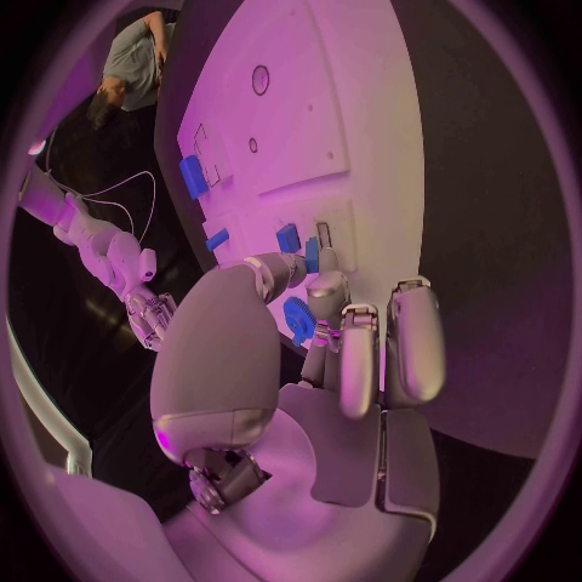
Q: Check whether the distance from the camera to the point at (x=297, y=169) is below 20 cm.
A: Yes
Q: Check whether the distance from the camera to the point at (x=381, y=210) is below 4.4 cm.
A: No
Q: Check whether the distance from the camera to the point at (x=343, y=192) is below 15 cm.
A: Yes
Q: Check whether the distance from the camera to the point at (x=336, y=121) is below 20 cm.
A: Yes
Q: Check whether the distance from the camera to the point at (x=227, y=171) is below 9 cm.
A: No
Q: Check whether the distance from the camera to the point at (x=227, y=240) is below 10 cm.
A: No
